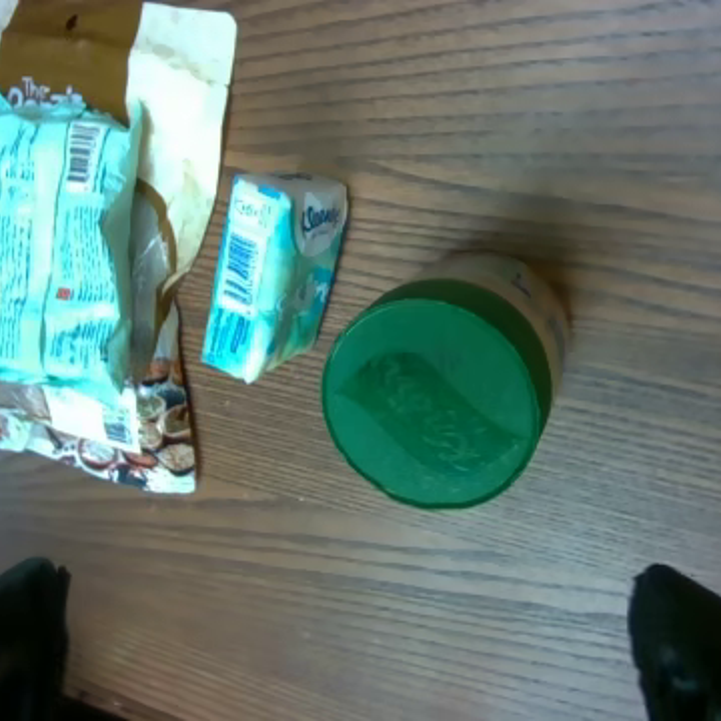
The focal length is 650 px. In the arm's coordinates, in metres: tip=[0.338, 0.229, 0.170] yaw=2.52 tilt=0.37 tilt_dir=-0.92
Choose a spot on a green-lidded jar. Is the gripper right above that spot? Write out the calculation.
Green-lidded jar: at (443, 367)
Where the gripper would land: (484, 384)
Gap right in the image ≈ -0.012 m
Gap up in the image ≈ 0.003 m
Image right, in the arm's axes = (cos(yaw), sin(yaw)) = (cos(2.52), sin(2.52)) = (-0.813, 0.582)
Image up, in the arm's axes = (-sin(yaw), cos(yaw)) = (-0.582, -0.813)
Move = gap right × image right + gap up × image up = -0.012 × (-0.813, 0.582) + 0.003 × (-0.582, -0.813) = (0.008, -0.009) m
New position = tip + move = (0.338, 0.229) + (0.008, -0.009) = (0.346, 0.220) m
Length of the move = √(0.008² + (-0.009)²) = 0.012 m
Lined up (within 0.02 m)? 0.012 < 0.02, so yes
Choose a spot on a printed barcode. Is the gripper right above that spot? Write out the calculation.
Printed barcode: at (83, 131)
Where the gripper would land: (484, 384)
Gap right in the image ≈ -0.179 m
Gap up in the image ≈ 0.066 m
Image right, in the arm's axes = (cos(yaw), sin(yaw)) = (cos(2.52), sin(2.52)) = (-0.813, 0.582)
Image up, in the arm's axes = (-sin(yaw), cos(yaw)) = (-0.582, -0.813)
Move = gap right × image right + gap up × image up = -0.179 × (-0.813, 0.582) + 0.066 × (-0.582, -0.813) = (0.107, -0.158) m
New position = tip + move = (0.338, 0.229) + (0.107, -0.158) = (0.445, 0.071) m
Length of the move = √(0.107² + (-0.158)²) = 0.191 m
Lined up (within 0.02 m)? 0.191 ≥ 0.02, so no
